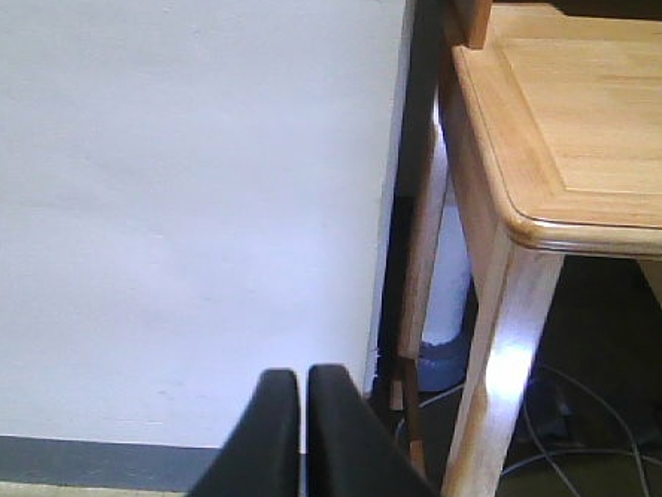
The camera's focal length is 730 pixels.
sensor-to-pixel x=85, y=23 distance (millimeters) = 712
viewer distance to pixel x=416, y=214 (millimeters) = 1076
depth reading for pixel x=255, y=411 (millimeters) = 101
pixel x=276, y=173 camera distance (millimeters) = 811
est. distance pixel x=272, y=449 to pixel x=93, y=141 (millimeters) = 757
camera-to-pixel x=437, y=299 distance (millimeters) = 1228
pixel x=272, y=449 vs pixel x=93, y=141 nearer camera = pixel x=272, y=449
